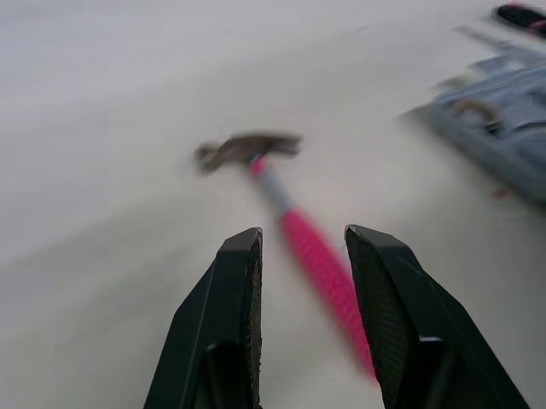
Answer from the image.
Of the hammer at pixel [316, 255] and point [200, 287], the one in front from the camera's view is point [200, 287].
The distance between the lens and point [304, 151] is 23.7 centimetres.
Relative to the camera, point [249, 261] sits at a depth of 7.5 centimetres.
The scene depth at point [456, 152] is 25.1 centimetres.
Seen from the camera, point [452, 77] lies at a depth of 32.7 centimetres.
